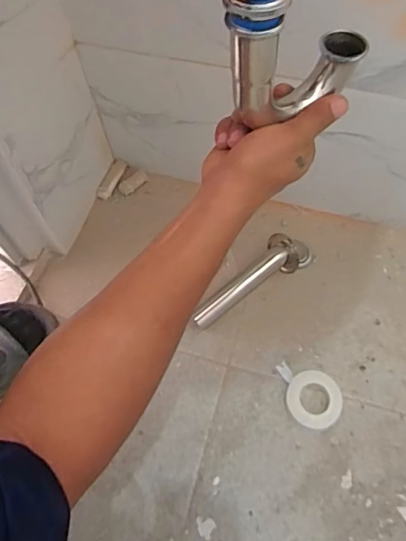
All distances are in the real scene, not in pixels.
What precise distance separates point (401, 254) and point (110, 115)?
1.620 feet

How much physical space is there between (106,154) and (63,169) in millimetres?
113

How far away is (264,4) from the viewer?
25.4cm

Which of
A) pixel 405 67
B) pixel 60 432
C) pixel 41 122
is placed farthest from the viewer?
pixel 41 122

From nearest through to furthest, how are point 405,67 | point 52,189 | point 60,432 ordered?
point 60,432, point 405,67, point 52,189

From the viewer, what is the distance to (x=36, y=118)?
0.56 meters

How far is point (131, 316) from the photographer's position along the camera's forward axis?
0.36 meters

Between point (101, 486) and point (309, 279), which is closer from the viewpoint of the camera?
point (101, 486)

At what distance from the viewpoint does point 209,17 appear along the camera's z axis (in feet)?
1.56

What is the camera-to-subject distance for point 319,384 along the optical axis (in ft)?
1.99

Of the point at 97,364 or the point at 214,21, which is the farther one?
the point at 214,21

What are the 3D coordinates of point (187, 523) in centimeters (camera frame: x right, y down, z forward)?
(-1.5, 27.5, 56.9)

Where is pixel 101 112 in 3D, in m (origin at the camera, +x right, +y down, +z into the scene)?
(-0.156, -0.245, 0.692)

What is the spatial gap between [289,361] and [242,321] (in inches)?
3.25

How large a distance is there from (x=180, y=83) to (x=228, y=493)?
19.74 inches

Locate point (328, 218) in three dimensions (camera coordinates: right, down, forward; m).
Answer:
(0.201, -0.087, 0.729)

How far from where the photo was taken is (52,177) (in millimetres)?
623

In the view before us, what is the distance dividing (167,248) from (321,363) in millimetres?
351

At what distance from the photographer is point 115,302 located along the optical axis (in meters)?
0.36

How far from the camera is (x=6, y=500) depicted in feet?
0.95

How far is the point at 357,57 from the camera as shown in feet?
1.11

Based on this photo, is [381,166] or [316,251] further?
[316,251]

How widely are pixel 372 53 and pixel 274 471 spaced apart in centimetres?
48.8
